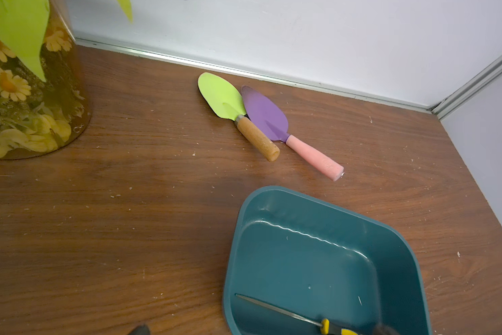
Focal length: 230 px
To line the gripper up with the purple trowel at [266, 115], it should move 1.4 centimeters right and 3.4 centimeters up.
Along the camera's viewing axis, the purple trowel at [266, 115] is 39.6 centimeters out.
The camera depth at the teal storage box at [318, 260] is 31.7 centimeters.
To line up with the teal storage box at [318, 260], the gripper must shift right.
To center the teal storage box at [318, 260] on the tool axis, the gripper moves 8.3 centimeters right and 12.4 centimeters down.
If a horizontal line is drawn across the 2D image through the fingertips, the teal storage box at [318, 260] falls above it.
